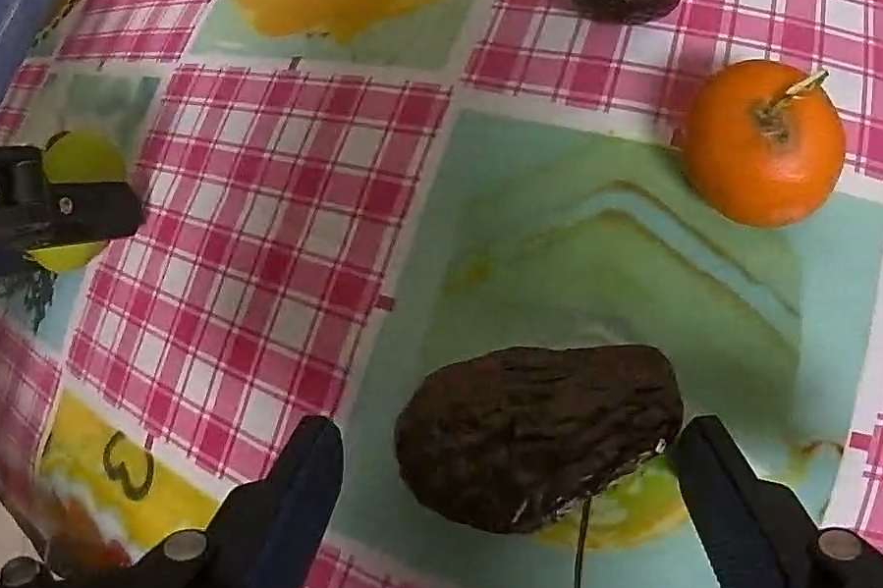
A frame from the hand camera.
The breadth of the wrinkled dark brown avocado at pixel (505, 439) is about 0.032 metres.
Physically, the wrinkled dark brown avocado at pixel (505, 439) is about 0.055 metres in length.
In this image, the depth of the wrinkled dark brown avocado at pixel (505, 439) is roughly 0.102 metres.
